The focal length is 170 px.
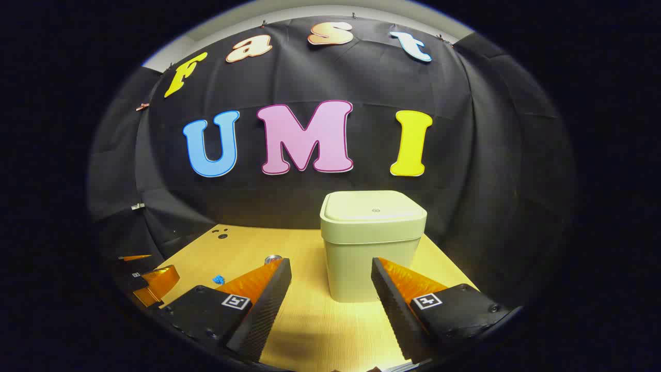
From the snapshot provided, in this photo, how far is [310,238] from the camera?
70.9cm

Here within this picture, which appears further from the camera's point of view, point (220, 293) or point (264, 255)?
point (264, 255)

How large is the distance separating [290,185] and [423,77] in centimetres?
77.7

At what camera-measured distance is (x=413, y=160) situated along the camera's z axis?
0.602 meters

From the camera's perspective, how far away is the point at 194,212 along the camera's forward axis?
2.489 ft

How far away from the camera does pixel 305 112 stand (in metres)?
0.536

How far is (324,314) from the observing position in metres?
0.306

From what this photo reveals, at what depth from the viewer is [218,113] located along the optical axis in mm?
506

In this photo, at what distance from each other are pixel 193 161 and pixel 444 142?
3.650 feet

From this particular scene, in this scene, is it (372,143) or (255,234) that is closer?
(372,143)

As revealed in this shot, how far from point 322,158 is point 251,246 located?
527 mm

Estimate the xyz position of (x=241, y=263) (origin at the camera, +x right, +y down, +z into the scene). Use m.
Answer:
(-0.342, 0.316, 0.516)

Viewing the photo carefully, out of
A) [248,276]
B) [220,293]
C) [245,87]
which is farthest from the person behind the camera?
[245,87]

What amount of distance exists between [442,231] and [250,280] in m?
0.947

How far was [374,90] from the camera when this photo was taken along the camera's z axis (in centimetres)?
49.2

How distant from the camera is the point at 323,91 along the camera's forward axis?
501 millimetres

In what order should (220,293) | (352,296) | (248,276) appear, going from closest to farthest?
(220,293)
(248,276)
(352,296)

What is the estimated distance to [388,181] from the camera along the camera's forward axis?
0.648m

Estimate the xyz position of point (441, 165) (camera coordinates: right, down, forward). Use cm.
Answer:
(48.3, -12.6, 59.8)

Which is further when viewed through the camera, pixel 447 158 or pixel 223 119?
pixel 447 158

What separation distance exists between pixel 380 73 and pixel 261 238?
0.960 metres

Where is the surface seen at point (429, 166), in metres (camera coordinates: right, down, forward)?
(0.417, -0.117, 0.606)

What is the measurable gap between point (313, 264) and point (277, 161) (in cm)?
45.3
